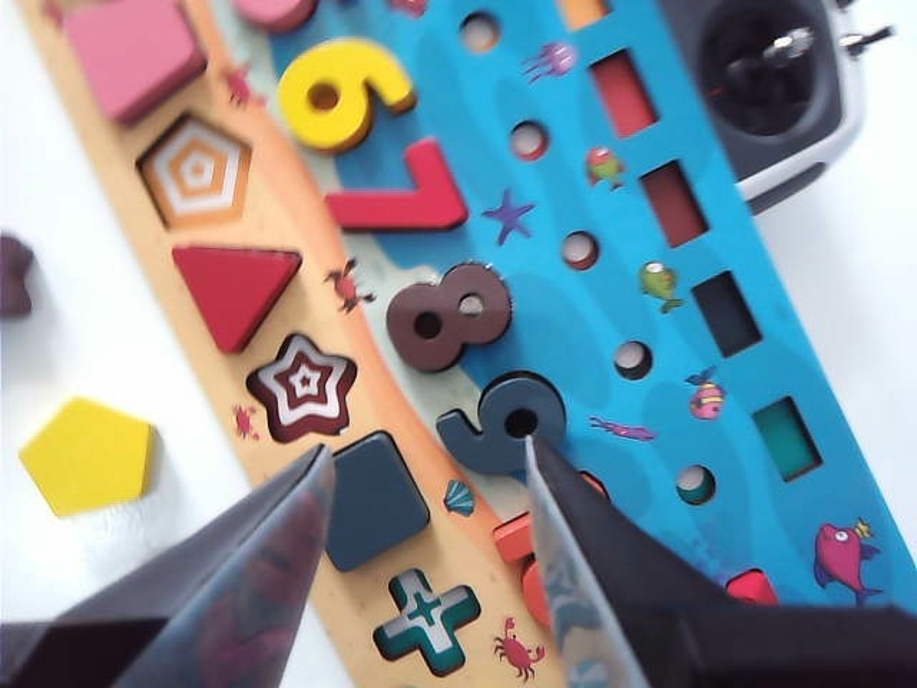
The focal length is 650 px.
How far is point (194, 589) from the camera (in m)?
0.069
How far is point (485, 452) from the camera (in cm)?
21.5
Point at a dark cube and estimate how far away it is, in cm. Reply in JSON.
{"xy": [377, 499], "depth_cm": 21.5}
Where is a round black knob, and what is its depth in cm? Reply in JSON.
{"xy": [768, 73], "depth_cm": 24.6}
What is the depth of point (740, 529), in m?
0.225
